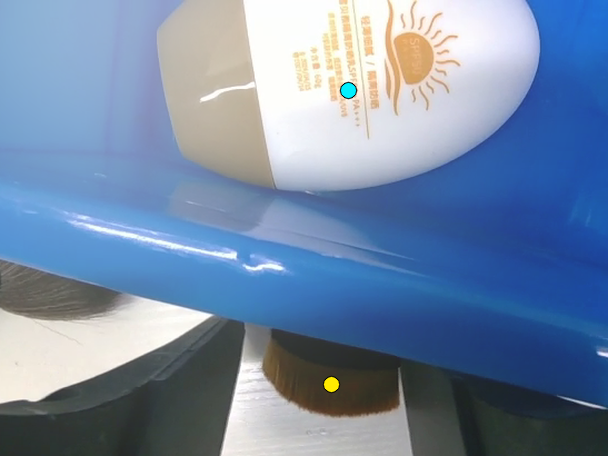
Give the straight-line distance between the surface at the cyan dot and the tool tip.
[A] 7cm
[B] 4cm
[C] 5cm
A
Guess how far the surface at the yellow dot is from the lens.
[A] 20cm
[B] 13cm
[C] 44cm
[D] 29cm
B
